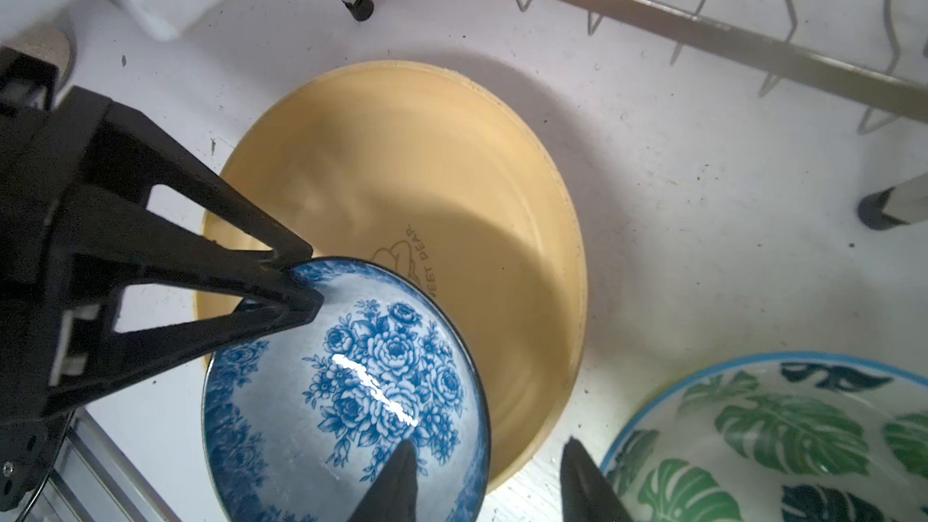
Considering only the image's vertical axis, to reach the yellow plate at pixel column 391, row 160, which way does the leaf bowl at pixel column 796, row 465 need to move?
up
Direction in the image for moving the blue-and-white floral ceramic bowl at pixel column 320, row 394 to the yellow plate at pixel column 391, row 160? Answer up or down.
up
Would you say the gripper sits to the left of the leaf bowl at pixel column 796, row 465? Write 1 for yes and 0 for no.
1
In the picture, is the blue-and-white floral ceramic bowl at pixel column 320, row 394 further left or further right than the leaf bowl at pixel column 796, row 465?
left
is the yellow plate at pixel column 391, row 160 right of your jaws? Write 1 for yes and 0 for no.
0
